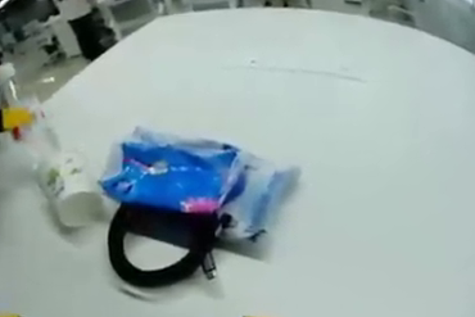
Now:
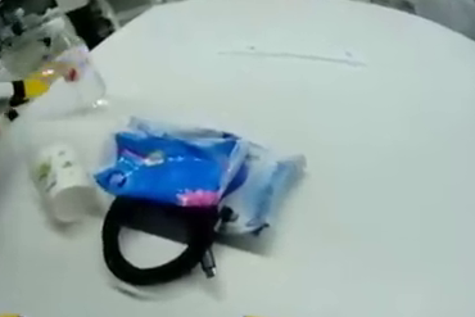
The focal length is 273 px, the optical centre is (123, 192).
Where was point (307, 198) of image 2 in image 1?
[302, 206]
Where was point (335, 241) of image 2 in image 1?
[329, 247]
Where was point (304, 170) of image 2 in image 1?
[300, 180]
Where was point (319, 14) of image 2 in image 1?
[318, 29]
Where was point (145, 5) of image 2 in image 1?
[148, 16]
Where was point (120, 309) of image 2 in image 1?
[123, 310]
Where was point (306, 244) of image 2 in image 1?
[301, 249]
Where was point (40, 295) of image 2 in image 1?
[45, 297]
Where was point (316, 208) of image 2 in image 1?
[311, 216]
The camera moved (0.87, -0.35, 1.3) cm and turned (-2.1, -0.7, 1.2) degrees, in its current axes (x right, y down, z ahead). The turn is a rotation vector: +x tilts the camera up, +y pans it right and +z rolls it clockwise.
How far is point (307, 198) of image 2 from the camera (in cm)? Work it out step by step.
Match in image 1: (302, 206)
Lens distortion: too large to triangulate
Depth by eye ≈ 21.9 cm
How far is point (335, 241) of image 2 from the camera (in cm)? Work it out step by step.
Match in image 1: (329, 247)
Lens distortion: too large to triangulate
Depth by eye ≈ 18.1 cm
